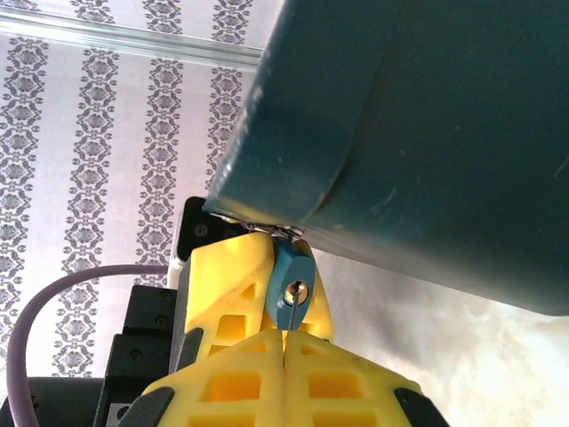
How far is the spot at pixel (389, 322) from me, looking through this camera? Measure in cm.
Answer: 20.8 cm.
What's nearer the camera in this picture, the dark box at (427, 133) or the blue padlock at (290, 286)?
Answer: The dark box.
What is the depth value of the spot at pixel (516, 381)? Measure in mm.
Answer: 124 mm.
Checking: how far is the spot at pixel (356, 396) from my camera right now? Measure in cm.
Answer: 7.0 cm.
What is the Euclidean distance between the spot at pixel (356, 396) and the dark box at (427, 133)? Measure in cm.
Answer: 5.3 cm.
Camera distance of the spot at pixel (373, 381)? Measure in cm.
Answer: 6.6 cm.
